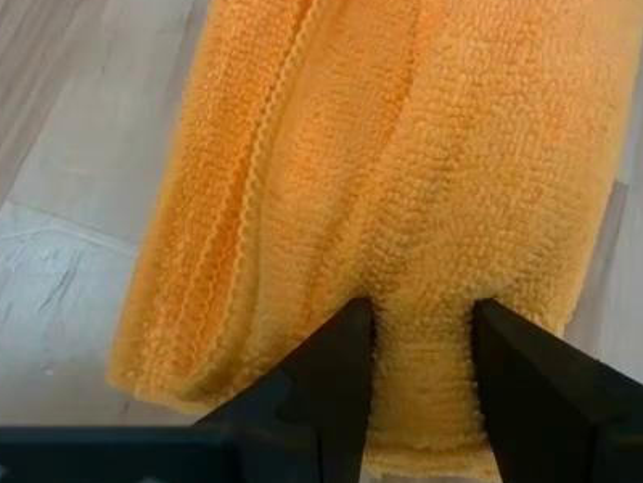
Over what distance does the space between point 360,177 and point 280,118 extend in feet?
0.067

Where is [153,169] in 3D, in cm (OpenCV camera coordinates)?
(-3.5, -1.5, 11.4)

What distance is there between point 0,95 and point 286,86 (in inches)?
2.34

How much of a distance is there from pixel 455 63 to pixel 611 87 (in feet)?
0.110

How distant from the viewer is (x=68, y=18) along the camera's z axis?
0.116 meters

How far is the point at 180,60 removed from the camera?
118 mm

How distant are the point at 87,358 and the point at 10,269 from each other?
0.076 ft

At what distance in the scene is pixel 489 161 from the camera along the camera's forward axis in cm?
9.8

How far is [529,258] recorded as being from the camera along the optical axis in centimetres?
9.8

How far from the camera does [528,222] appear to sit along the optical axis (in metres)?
0.097

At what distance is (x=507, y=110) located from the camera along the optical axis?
3.91 inches

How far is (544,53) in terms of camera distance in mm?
100

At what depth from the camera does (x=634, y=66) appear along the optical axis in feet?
0.341

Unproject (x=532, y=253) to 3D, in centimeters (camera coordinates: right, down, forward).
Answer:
(4.1, 0.2, 9.8)

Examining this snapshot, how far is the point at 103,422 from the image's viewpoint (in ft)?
0.351

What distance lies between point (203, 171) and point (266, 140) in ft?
0.045

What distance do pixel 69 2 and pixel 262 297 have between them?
3.06 inches

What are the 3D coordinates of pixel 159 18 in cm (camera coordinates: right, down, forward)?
(-3.6, -5.0, 11.9)
